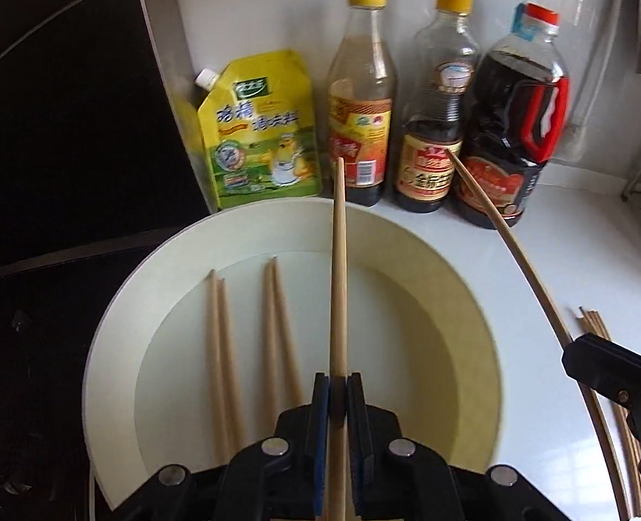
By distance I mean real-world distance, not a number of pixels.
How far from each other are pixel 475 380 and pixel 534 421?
96 millimetres

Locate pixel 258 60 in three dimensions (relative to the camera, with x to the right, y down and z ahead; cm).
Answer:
(-6.6, -21.1, 29.7)

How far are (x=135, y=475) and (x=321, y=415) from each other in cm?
19.3

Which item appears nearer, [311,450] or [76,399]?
[311,450]

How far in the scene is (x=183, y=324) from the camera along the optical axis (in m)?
0.268

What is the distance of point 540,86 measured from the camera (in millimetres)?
219

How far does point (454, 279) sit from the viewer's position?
22.3cm

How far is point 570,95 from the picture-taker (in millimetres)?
303

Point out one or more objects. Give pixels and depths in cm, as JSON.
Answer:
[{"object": "yellow seasoning pouch", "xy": [263, 133], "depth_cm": 34.4}, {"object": "white plate", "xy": [451, 284], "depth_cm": 22.7}, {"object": "wooden chopstick", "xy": [338, 273], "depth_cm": 15.8}]

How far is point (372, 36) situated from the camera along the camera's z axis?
0.773 ft

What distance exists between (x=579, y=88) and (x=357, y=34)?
1.023 feet

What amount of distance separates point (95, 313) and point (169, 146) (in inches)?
7.91

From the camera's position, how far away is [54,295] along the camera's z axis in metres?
0.332

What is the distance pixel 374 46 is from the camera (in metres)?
0.242

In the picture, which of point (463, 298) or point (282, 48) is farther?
point (282, 48)

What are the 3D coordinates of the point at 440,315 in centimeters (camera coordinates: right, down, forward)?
(9.6, 4.2, 24.9)

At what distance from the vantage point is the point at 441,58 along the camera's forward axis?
0.230 meters

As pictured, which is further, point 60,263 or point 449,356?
point 60,263
